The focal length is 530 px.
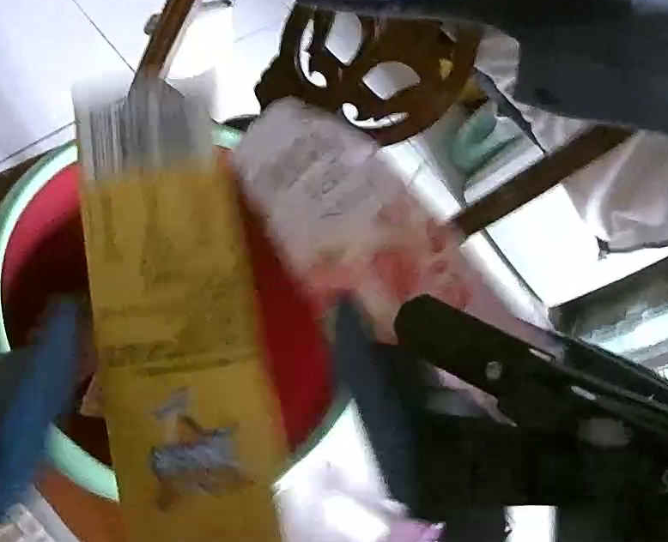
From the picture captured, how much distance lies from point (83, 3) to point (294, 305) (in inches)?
43.52

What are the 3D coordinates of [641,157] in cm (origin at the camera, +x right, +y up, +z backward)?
(29.8, 8.8, -43.2)

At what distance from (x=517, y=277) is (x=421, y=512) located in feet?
5.479

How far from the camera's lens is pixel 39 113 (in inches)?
36.52

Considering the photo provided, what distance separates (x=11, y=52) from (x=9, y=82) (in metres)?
0.088

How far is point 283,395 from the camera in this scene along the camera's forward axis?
372 mm

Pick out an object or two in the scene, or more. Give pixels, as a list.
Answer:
- yellow carton [186, 361]

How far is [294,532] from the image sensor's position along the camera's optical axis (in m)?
0.991

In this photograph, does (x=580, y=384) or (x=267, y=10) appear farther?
(x=267, y=10)

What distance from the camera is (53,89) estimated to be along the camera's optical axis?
0.960 meters

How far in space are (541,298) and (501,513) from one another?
5.690ft

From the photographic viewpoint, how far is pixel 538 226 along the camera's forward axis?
1.569 meters

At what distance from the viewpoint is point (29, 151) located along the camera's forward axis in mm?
897

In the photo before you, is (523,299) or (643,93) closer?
(643,93)

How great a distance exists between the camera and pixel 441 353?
0.160 metres

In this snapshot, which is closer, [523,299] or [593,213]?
[593,213]

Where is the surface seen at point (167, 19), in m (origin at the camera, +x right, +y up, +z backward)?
(-0.158, 0.246, -0.456)

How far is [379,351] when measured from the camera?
0.106m
